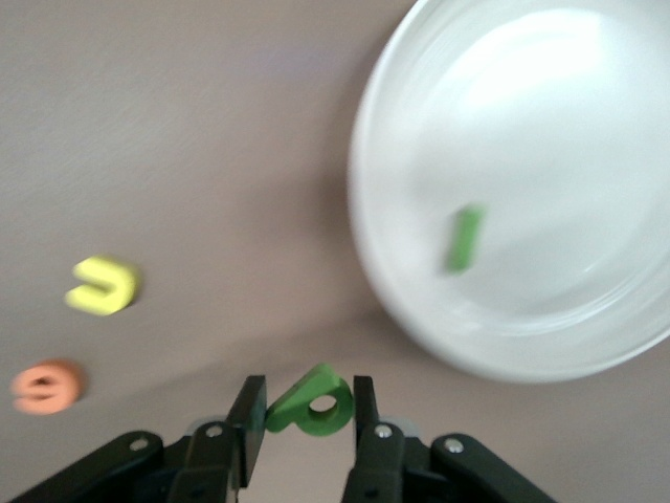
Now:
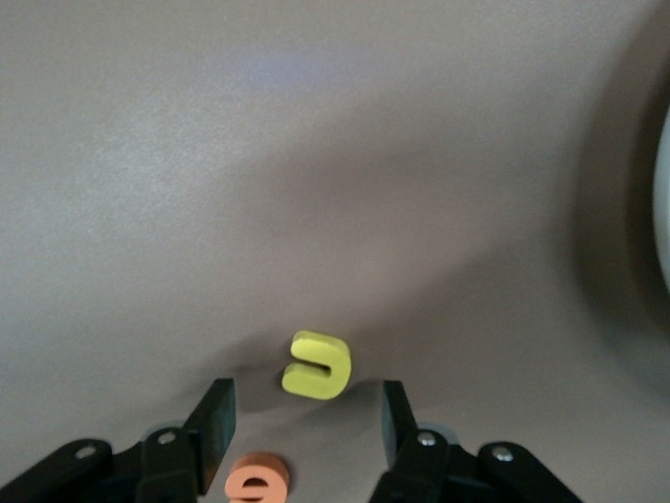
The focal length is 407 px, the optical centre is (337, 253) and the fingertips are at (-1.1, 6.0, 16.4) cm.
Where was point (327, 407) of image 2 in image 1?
[113, 320]
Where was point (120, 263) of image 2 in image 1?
out of view
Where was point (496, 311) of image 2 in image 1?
[256, 255]
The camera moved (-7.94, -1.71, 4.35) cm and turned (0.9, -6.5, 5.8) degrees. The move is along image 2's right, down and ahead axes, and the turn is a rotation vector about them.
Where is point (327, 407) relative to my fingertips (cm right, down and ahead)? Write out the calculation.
In image 1: (113, 320)
Lens distortion: small
With the camera's turn undone = (113, 320) rotated by (-0.9, 6.5, -5.8) degrees = (177, 342)
Disparity in x = 177 − 327 = -150 px
Pixels from centre = 177 − 337 = -160 px
Depth = (focal length × move right − pixels from centre × move ahead) / disparity = (407 × (-7.94) − (-160) × 4.35) / (-150) = (-3231.58 − (-696)) / (-150) = -2535.58 / (-150) = 16.9 cm
Right of the camera = (x − centre x) × depth / focal length = (327 − 337) × 16.9 / 407 = -0.4 cm
Down from the camera = (y − centre y) × depth / focal length = (407 − 253) × 16.9 / 407 = 6.4 cm
Offset = (right, down, depth) − fingertips = (-0.4, 6.4, 16.9) − (-1.1, 6.0, 16.4) = (0.7, 0.4, 0.5) cm
Between the fingers? yes
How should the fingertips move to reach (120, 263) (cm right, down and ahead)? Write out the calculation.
In image 1: out of view, so can't triangulate
Depth ≈ 15.1 cm
Right of the camera = (x − centre x) × depth / focal length = (120 − 337) × 15.1 / 407 = -8.1 cm
Down from the camera = (y − centre y) × depth / focal length = (263 − 253) × 15.1 / 407 = 0.4 cm
Offset = (right, down, depth) − fingertips = (-8.1, 0.4, 15.1) − (-1.1, 6.0, 16.4) = (-7.0, -5.6, -1.3) cm
Between the fingers? no
